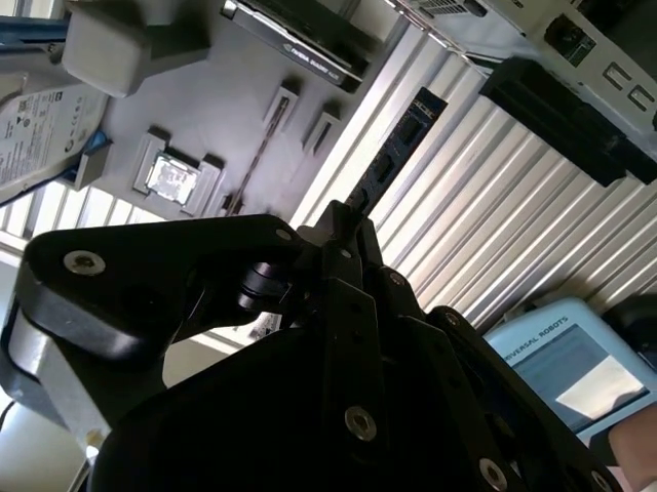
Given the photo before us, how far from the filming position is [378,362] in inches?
3.10

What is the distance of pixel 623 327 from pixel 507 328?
14.4 centimetres

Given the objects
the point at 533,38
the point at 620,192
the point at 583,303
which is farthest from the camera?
the point at 583,303

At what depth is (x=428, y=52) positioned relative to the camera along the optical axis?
0.303 m

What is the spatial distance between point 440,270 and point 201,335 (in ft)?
0.862

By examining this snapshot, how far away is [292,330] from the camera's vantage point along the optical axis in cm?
8.9

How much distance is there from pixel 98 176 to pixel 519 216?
369 millimetres

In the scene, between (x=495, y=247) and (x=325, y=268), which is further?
(x=495, y=247)

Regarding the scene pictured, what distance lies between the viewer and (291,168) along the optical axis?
34.2 centimetres

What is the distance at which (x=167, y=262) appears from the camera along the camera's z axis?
0.266 ft

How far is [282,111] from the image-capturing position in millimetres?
299

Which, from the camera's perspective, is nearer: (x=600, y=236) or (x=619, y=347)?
(x=600, y=236)

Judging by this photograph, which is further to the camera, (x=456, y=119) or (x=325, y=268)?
(x=456, y=119)

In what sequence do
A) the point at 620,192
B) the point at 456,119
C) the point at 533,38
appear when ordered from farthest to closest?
1. the point at 620,192
2. the point at 456,119
3. the point at 533,38

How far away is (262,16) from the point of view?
0.224 metres

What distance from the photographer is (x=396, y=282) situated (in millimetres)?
124

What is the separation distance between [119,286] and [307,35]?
0.212m

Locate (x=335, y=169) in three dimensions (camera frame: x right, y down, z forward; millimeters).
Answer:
(7, -65, 347)

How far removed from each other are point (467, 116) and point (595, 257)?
201 millimetres

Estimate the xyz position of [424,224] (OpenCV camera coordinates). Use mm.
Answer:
(89, -19, 375)

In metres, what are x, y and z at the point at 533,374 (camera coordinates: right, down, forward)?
(0.216, 0.136, 0.422)

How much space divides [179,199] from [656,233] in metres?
0.440

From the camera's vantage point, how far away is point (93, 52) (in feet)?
0.572
